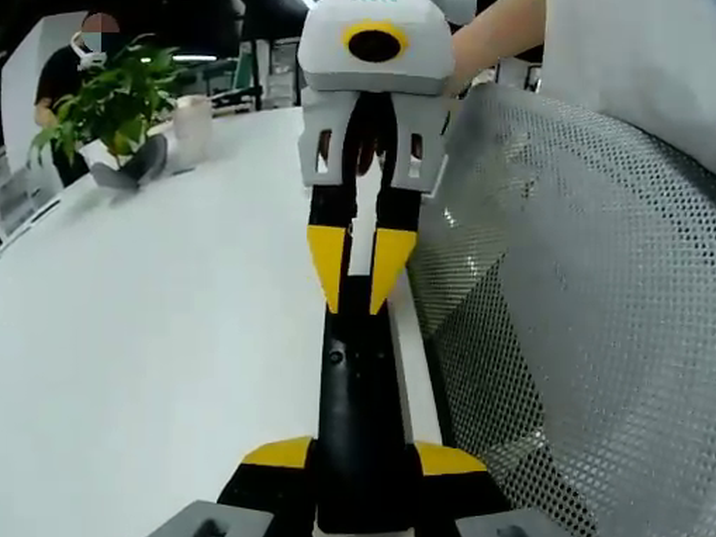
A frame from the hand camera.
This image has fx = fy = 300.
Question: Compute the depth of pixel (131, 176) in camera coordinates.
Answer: It's 44.5 cm away.

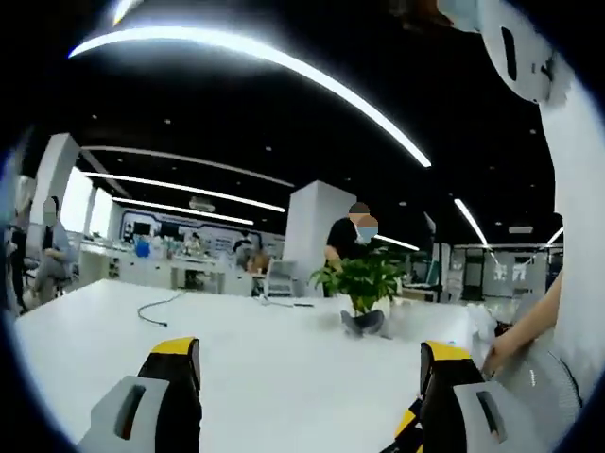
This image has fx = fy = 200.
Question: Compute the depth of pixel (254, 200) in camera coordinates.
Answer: It's 511.9 cm away.

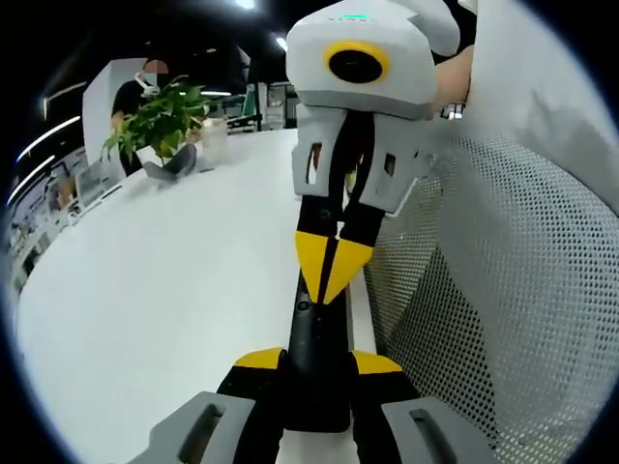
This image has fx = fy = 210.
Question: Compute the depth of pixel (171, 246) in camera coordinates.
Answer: It's 21.6 cm away.

